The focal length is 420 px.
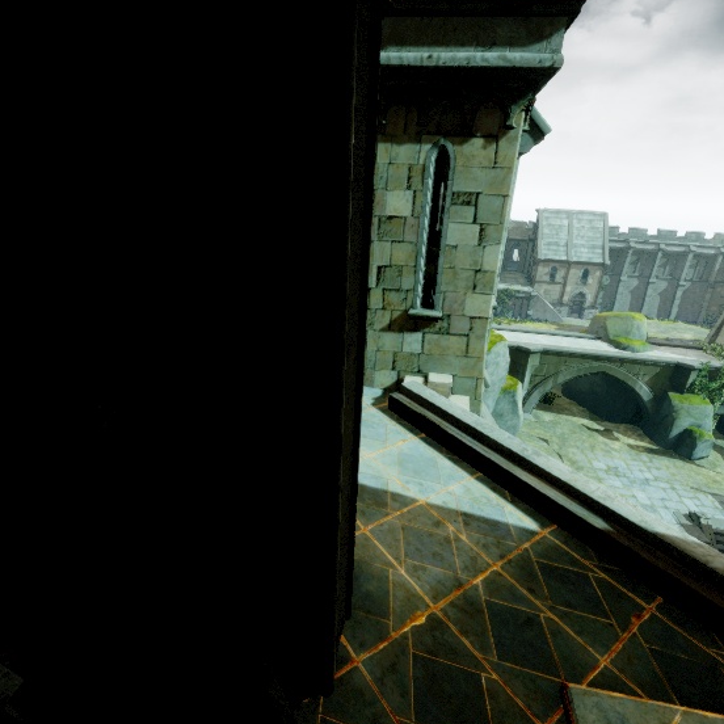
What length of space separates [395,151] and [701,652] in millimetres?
5776

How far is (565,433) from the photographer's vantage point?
26357 mm

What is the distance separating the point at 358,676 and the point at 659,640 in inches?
86.4

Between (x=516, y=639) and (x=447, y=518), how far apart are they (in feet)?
3.94

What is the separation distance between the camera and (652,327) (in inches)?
2114

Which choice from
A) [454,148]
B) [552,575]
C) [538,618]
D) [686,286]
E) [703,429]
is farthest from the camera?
[686,286]

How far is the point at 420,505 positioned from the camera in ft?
13.9

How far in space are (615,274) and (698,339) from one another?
13.3 m

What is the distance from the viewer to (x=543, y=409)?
28998mm

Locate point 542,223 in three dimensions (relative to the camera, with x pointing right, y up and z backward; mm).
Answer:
(24088, 18327, -55195)

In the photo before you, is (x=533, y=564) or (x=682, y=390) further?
(x=682, y=390)

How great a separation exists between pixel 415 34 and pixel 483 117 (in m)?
1.20

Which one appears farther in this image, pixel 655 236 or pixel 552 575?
pixel 655 236

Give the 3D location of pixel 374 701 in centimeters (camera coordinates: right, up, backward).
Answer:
(9, -209, -259)

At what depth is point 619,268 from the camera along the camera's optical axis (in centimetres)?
5721

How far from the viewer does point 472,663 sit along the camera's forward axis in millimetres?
2824

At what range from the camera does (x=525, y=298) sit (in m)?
54.1

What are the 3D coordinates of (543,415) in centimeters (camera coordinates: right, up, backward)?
(1246, -362, -2838)

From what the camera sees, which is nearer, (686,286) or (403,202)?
(403,202)

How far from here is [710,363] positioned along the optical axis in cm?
2476

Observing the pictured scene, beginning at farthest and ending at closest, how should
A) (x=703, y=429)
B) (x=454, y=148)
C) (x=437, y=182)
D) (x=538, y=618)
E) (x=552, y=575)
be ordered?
(x=703, y=429) > (x=437, y=182) > (x=454, y=148) > (x=552, y=575) > (x=538, y=618)

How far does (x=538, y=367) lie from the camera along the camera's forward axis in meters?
26.9

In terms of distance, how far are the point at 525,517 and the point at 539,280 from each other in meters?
57.1
